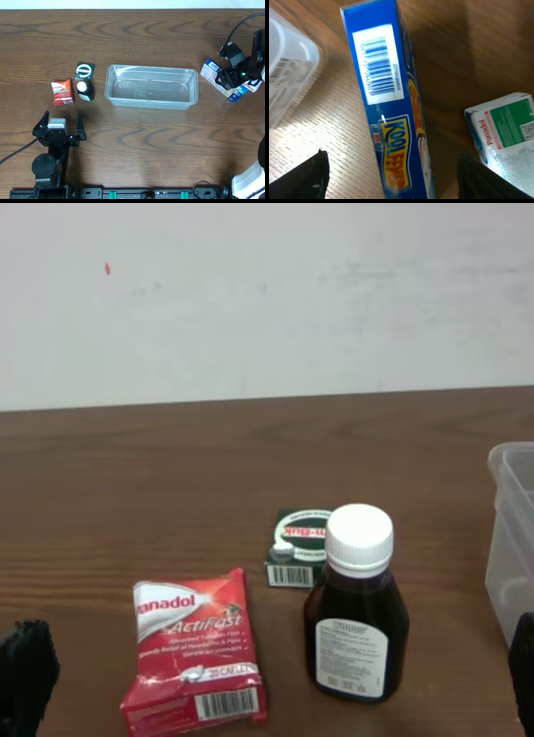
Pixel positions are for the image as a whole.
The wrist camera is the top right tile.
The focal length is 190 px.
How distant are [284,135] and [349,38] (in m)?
0.164

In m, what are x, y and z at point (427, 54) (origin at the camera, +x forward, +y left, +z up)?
(0.185, -0.026, 0.045)

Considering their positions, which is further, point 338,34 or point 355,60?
point 338,34

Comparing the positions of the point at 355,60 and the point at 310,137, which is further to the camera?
the point at 310,137

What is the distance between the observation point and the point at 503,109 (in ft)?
0.530

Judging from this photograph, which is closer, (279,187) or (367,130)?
(279,187)

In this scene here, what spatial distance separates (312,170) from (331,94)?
0.413ft

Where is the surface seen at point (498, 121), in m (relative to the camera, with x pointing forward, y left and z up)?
(0.161, -0.083, -0.018)

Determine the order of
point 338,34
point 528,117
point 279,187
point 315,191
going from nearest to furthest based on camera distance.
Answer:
1. point 279,187
2. point 315,191
3. point 528,117
4. point 338,34

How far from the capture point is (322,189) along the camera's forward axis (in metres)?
0.085

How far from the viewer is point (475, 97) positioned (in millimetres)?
187

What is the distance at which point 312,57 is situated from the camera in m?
0.167

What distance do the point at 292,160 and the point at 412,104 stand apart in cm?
17.7

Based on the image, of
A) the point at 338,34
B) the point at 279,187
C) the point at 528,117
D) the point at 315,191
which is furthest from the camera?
the point at 338,34

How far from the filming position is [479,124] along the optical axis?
16.2 centimetres

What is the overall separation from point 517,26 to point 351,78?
0.560ft

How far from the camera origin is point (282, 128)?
193mm

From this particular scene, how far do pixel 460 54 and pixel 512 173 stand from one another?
11.5cm

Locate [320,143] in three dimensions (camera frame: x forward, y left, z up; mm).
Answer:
(194, 87, -47)

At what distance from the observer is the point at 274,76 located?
12.6cm

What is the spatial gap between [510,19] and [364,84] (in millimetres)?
170

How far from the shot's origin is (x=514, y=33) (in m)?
0.182

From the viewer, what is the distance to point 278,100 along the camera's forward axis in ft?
0.505
